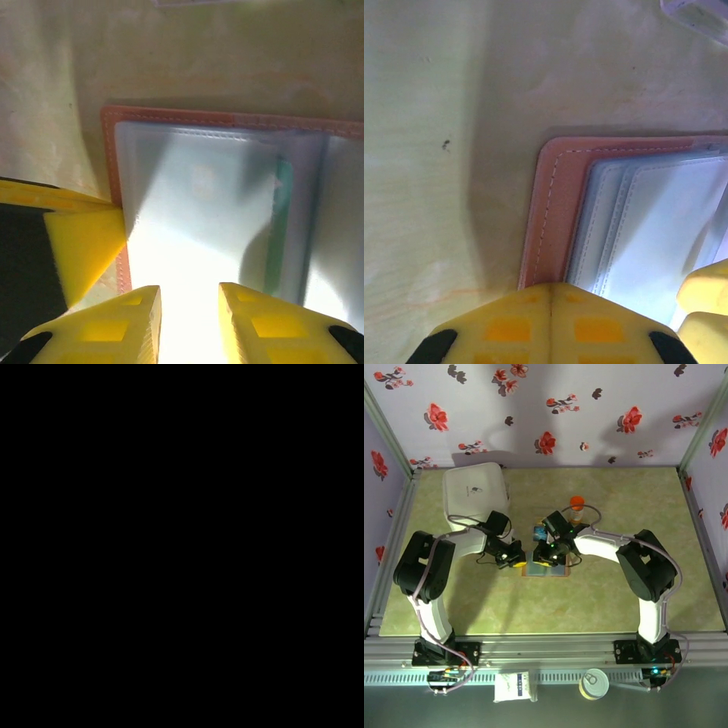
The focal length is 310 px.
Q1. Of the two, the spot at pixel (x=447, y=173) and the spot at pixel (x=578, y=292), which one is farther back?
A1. spot at pixel (x=578, y=292)

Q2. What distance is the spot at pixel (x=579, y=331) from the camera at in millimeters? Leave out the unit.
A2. 65

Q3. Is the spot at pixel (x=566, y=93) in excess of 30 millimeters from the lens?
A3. yep

